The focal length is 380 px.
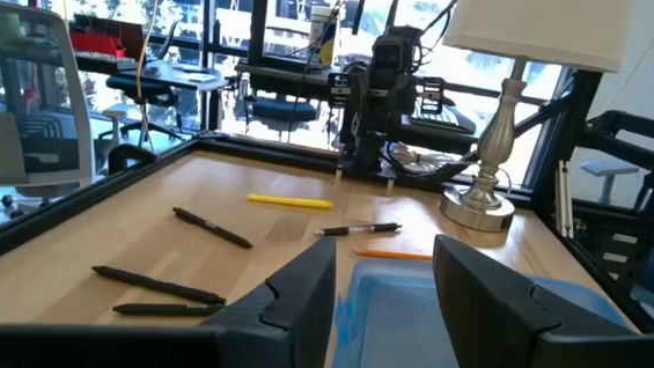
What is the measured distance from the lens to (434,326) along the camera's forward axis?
1.268ft

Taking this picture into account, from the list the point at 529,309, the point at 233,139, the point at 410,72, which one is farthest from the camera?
the point at 233,139

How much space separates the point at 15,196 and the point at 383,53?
5.714 feet

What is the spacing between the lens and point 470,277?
3.06 inches

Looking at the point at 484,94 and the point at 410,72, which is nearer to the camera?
the point at 410,72

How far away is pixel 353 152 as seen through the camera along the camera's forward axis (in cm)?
79.4

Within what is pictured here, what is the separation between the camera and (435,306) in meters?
0.420

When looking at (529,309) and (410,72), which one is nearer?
(529,309)

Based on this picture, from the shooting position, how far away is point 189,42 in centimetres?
299.5

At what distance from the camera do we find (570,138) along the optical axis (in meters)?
0.710

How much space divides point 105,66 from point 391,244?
6.243 ft

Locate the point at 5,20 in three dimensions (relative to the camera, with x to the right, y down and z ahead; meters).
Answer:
(-1.011, -0.515, 1.216)

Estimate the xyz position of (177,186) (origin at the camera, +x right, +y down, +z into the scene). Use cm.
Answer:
(-24.4, 0.5, 62.4)

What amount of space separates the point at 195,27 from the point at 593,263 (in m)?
3.125

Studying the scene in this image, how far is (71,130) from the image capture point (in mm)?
1345

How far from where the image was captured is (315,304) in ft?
0.233

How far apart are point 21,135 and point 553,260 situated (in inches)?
61.21

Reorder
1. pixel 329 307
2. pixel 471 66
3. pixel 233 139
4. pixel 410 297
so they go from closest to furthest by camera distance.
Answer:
1. pixel 329 307
2. pixel 410 297
3. pixel 233 139
4. pixel 471 66

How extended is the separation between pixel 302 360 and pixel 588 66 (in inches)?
21.73

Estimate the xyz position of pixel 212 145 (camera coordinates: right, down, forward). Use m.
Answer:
(-0.241, -0.082, 0.801)

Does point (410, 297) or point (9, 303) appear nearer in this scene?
point (9, 303)

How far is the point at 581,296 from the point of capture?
1.385 feet
